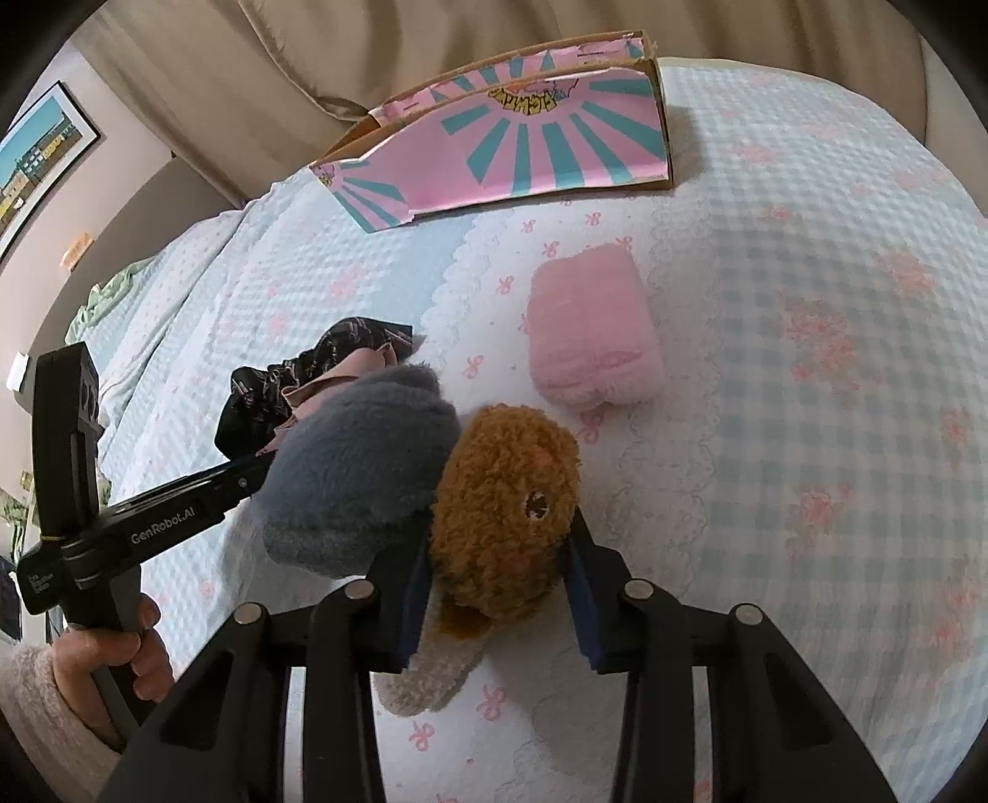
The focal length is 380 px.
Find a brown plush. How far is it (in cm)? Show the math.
Pixel: (509, 486)
Edges: (434, 506), (562, 539)
Span in the image = √((562 - 434)² + (539 - 506)²) = 132 px
Actual span ≈ 3.6 cm
Distance = focal length × actual span / span in the image = 380 × 3.6 / 132 = 10.4 cm
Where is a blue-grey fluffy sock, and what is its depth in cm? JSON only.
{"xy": [355, 475], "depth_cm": 10.7}
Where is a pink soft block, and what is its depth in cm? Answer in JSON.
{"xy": [594, 353], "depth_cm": 14.1}
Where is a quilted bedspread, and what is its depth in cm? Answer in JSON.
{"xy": [804, 469], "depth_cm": 11.2}
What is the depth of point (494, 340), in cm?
21.0
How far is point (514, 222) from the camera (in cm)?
25.7
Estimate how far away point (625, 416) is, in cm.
15.7
